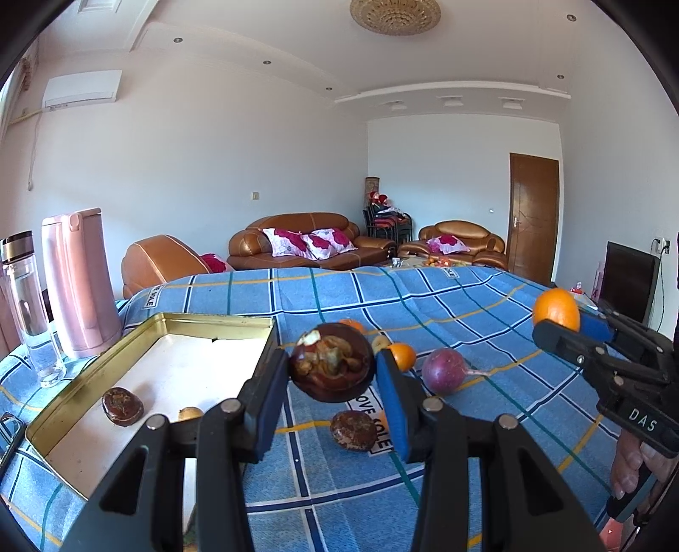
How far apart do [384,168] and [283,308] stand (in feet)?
15.018

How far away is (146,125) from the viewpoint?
156.5 centimetres

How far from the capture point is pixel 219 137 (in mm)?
2229

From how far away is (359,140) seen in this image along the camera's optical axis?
410.0 centimetres

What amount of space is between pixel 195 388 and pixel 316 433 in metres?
0.142

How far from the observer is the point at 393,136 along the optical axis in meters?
4.021

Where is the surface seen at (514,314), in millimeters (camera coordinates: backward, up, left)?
(-407, -46, -350)

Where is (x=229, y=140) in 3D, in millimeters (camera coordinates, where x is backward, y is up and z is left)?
(-2336, 1641, 1121)

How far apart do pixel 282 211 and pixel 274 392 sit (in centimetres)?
329.5

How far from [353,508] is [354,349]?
12.8 cm

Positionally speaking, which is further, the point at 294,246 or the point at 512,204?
the point at 512,204

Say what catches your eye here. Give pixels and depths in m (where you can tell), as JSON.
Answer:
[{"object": "purple fruit", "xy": [444, 370], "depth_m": 0.237}, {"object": "tin", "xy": [77, 404]}, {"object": "dark mangosteen", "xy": [332, 366], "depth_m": 0.105}]

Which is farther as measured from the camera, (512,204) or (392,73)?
(512,204)

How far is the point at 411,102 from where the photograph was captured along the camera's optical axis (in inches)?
126.22

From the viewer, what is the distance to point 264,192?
288.2cm

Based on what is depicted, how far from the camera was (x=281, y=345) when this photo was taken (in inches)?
14.03

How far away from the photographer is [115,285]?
1.737 metres

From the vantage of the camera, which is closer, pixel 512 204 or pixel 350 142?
pixel 512 204
